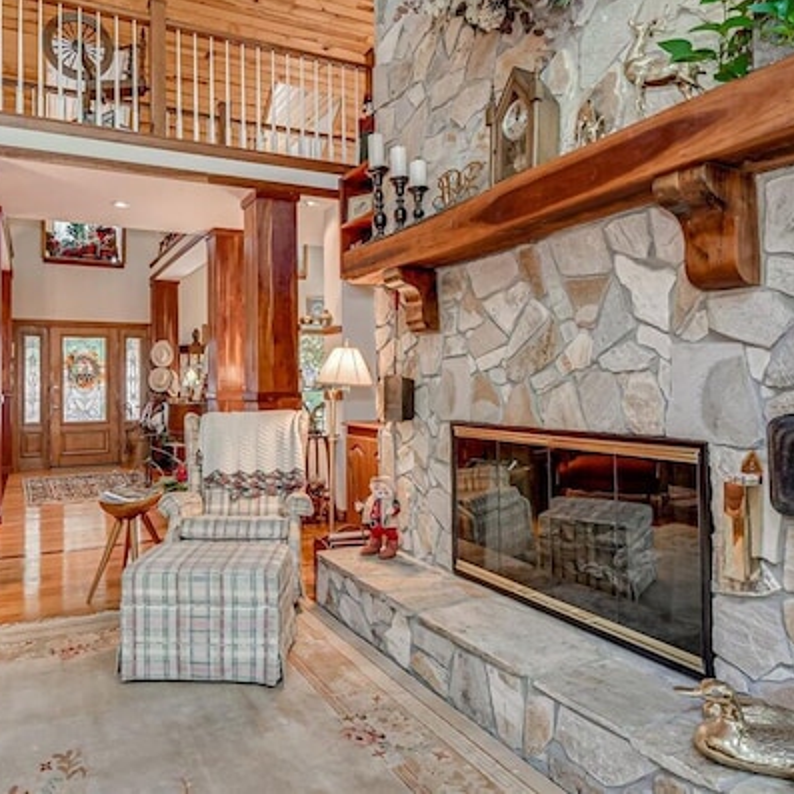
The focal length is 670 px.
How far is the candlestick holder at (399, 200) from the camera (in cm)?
327.5
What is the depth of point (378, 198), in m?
3.33
